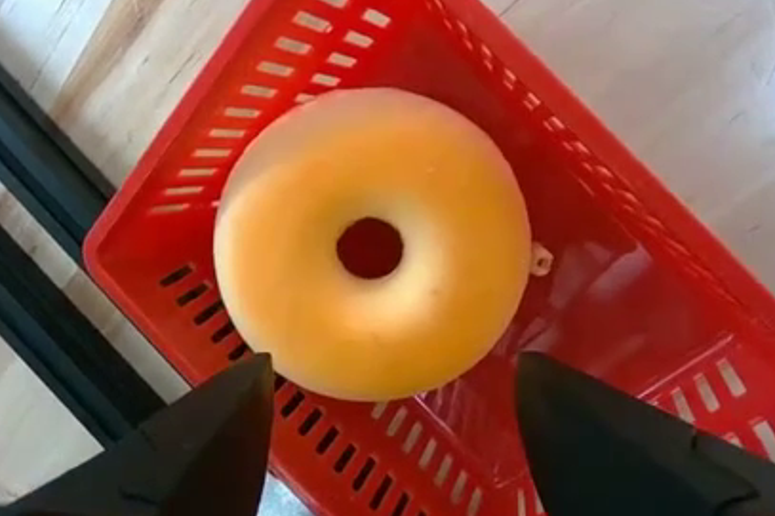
Operator: Measure the sideways offset of the small red basket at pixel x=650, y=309 from the jaws. A rough figure will do.
Robot: 8 cm right
Operator: Determine the axial distance between the fingertips and the donut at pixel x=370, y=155. A rough figure will do.
Robot: 5 cm
Operator: What is the remaining forward travel for the fingers to reach the small red basket? A rough figure will do.
Robot: 6 cm
Operator: Distance and direction, both horizontal and vertical, from the gripper's aim to the donut? A rough figure will do.
Robot: 0 cm left, then 3 cm up
